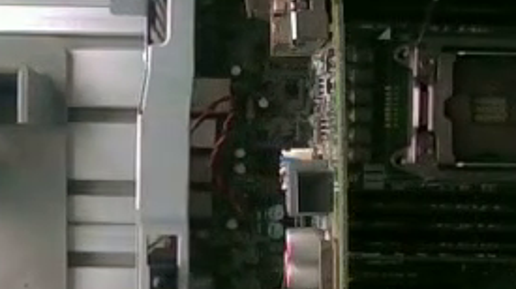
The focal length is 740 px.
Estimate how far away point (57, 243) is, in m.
0.404
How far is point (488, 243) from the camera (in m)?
0.393
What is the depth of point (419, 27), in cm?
38.9
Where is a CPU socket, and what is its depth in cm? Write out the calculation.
Position in the image: (490, 94)
Edge pixels: (486, 36), (486, 179)
Size in pixels = 179 - 36 = 143 px
True size ~ 7.5 cm
Distance = focal length * true size / size in pixels = 740 * 7.5 / 143 = 38.8 cm
